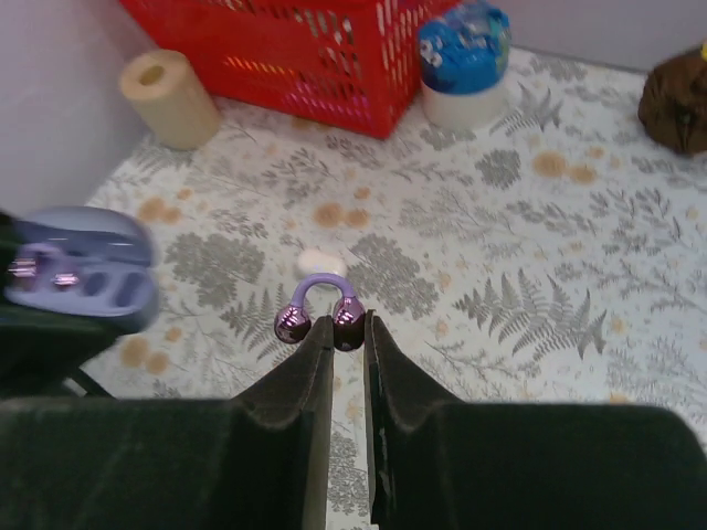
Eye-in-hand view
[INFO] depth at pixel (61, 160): 676 mm
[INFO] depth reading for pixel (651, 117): 509 mm
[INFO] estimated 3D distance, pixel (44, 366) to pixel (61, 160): 604 mm
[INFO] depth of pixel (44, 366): 207 mm
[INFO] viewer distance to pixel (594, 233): 491 mm
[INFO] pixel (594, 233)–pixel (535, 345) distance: 152 mm
